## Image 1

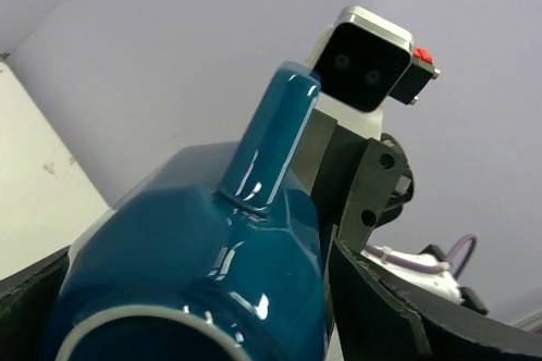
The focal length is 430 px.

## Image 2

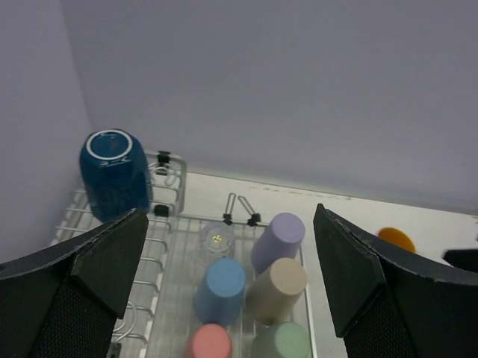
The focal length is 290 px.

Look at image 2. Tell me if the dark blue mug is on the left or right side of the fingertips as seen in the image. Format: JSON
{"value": "left"}

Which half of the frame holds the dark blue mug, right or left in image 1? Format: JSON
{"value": "left"}

